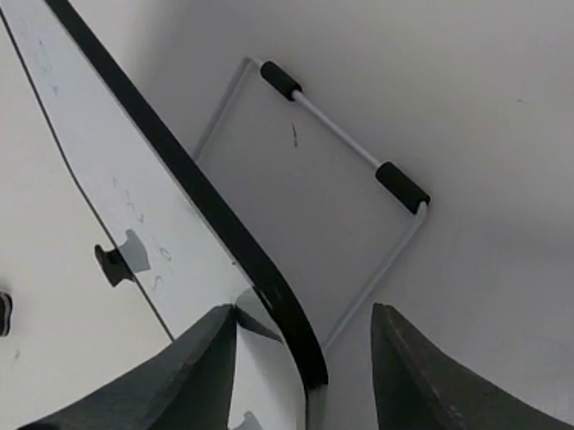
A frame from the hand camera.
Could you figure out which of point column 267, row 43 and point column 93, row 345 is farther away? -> point column 93, row 345
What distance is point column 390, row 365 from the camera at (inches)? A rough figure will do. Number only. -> 5
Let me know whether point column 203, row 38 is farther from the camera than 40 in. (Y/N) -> N
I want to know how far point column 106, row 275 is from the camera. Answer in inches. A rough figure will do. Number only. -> 17
